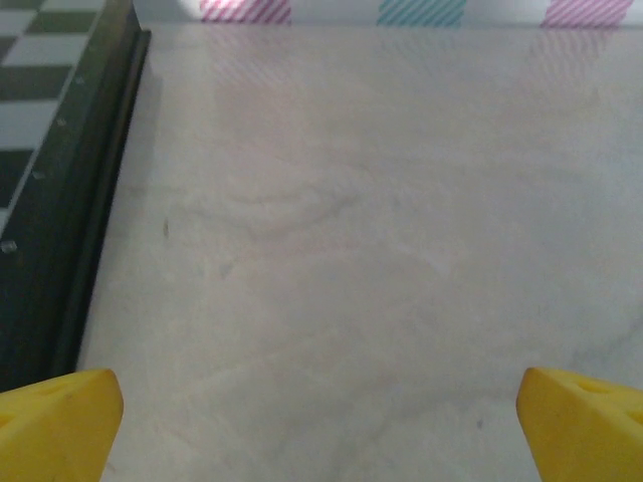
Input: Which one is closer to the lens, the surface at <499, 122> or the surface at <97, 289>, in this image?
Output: the surface at <97, 289>
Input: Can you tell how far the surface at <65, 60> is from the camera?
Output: 0.230 meters
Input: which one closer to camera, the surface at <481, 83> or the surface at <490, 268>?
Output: the surface at <490, 268>
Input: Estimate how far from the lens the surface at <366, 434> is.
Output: 0.145 meters
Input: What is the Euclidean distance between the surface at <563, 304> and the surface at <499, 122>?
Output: 0.152 meters
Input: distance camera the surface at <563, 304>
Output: 0.184 meters
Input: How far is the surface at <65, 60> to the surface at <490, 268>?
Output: 0.266 meters
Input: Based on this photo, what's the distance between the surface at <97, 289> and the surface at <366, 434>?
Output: 0.132 meters
